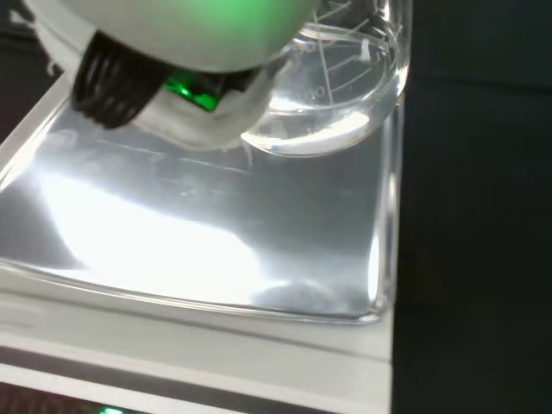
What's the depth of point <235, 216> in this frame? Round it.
about 23 cm

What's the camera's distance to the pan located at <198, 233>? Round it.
about 23 cm

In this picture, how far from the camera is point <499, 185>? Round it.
about 27 cm

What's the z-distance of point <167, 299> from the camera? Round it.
about 22 cm

